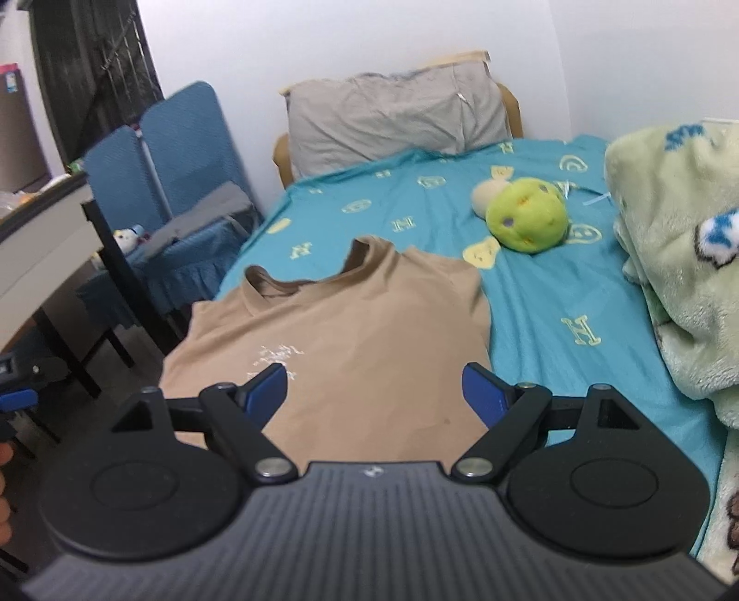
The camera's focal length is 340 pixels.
The grey pillow at (393, 116) lies at roughly 35.3in from the camera.
The segment joining the grey pillow at (393, 116) and the green plush toy at (527, 218) has a length of 24.3in.
From the lens, the green plush toy at (527, 218) is about 17.6in away.
Between point (178, 300) and point (648, 286), the one that comes first in depth is point (648, 286).
The segment joining point (414, 374) and point (373, 170) has a length of 29.3in.
